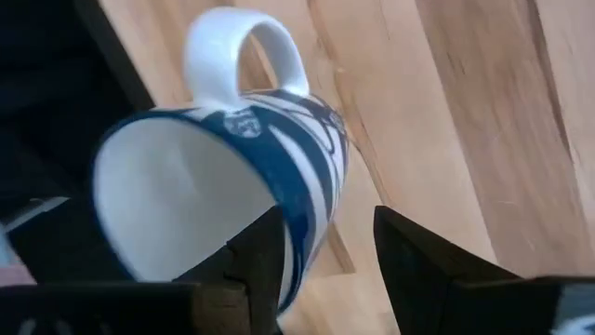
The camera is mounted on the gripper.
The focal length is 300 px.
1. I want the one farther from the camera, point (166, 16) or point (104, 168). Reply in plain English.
It would be point (166, 16).
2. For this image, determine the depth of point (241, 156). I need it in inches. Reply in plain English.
The depth is 3.3 inches.
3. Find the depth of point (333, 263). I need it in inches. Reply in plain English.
Roughly 8.9 inches.
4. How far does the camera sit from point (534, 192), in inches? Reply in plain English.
I'd say 6.2 inches.
